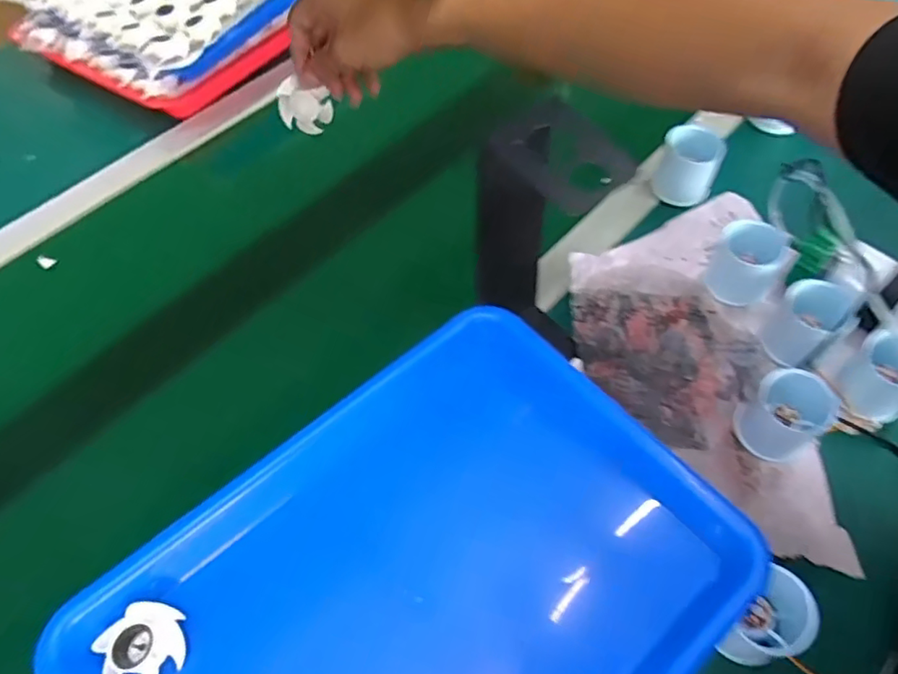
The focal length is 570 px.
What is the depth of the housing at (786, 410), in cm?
42.0
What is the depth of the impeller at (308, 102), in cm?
48.3
